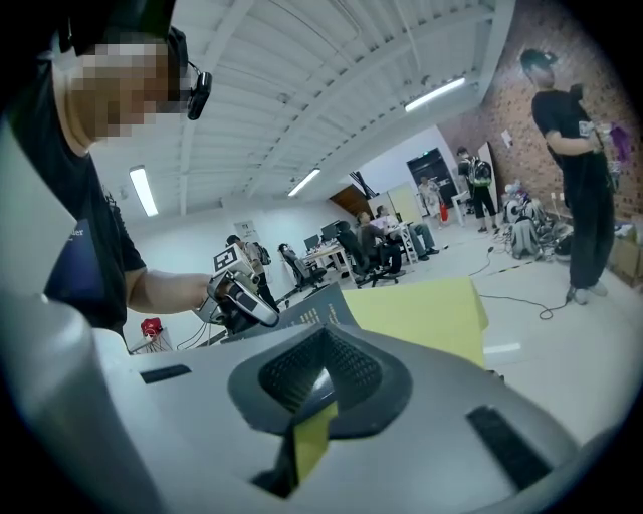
[request] How far back from the lens is the spot at (286, 143)?
[reply] 7.2 feet
[request] What's the distance from my viewpoint to the spot at (331, 226)?
[reply] 11.9 feet
[request] How much more distant from the viewpoint is the spot at (278, 162) than the spot at (456, 318)?
[reply] 8.9 feet
